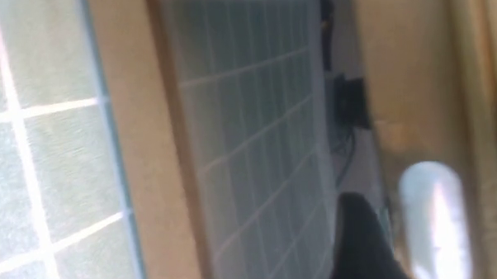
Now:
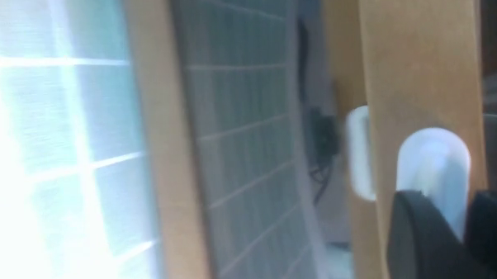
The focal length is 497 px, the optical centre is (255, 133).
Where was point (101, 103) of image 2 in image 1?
[67, 161]
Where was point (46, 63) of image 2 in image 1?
out of view
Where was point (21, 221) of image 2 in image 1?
out of view
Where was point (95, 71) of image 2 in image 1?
[56, 121]
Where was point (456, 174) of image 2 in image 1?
out of view
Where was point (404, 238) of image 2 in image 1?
on the gripper
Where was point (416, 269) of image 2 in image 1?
on the gripper
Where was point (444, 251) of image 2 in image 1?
on the gripper
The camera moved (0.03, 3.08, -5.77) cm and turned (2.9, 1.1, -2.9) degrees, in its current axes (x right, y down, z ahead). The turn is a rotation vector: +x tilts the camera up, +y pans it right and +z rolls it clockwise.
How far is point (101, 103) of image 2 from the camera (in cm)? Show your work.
In image 1: (67, 161)
Lens distortion: small
With the camera's turn undone = (67, 161) rotated by (-2.9, -1.1, 2.9) degrees = (53, 177)
Shift in y = 177 - 103 = 74 px
Pixels from centre = 177 - 133 = 44 px
Depth = (focal length * move down - pixels from centre * move ahead) / shift = (497 * 3.08 - 44 * (-5.77)) / 74 = (1530.76 - (-253.88)) / 74 = 1784.64 / 74 = 24.1 cm
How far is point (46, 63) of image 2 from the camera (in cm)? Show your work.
In image 1: out of view, so can't triangulate
Depth by eye: about 21.8 cm
